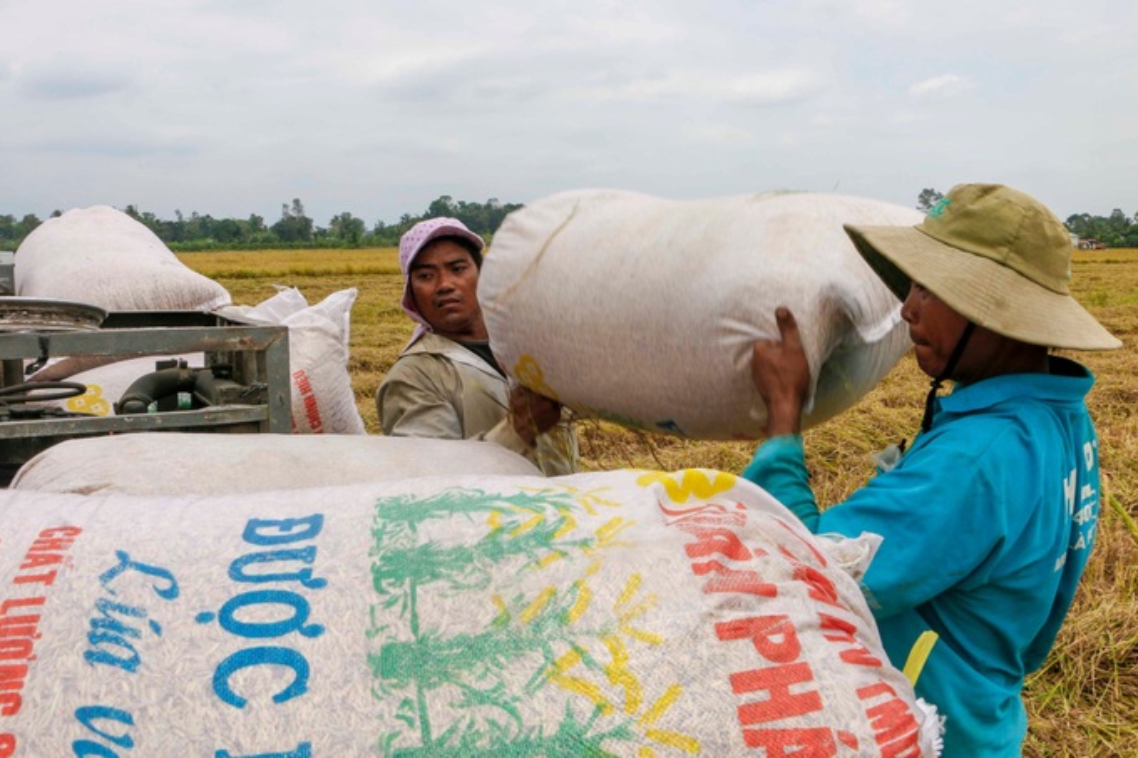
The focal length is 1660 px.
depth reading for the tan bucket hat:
2.07 m
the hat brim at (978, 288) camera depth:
2.06 m
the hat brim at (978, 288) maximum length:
0.37 m
